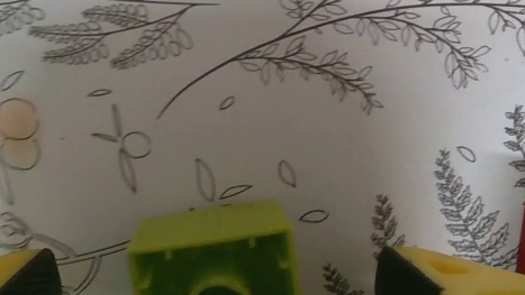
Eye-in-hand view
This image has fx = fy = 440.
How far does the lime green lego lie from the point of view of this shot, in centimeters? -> 8.8
